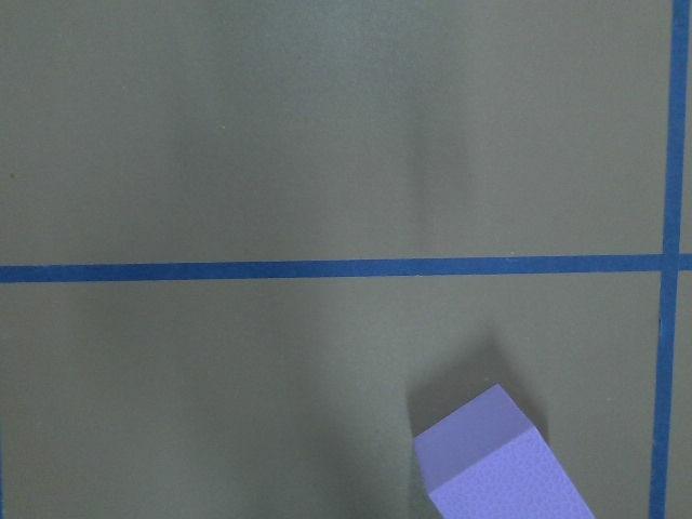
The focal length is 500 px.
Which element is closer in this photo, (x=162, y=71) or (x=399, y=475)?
(x=162, y=71)

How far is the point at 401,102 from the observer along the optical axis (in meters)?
0.286

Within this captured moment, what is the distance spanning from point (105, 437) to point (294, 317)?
135 millimetres

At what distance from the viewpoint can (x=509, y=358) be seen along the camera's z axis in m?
0.299

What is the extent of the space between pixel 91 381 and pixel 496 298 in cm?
24.6

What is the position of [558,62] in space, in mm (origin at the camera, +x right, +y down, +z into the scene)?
(121, -112, 284)

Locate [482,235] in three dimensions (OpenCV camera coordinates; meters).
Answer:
(0.080, -0.013, 0.292)

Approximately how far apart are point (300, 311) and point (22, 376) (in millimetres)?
170

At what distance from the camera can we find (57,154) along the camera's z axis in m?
0.286

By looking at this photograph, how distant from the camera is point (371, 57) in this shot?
28.3 centimetres

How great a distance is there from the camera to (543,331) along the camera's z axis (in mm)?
297

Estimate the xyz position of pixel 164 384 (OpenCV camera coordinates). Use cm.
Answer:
(-10.8, 7.6, 29.7)

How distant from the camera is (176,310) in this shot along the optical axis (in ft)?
0.965

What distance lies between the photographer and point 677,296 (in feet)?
0.971

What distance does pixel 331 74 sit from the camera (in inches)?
11.18

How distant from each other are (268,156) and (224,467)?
188 millimetres

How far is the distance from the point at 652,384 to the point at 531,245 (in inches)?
4.46

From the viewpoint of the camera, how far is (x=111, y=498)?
0.991 ft

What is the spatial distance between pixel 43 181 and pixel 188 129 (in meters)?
0.089

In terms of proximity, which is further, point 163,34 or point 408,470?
point 408,470

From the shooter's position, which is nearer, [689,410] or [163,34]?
[163,34]
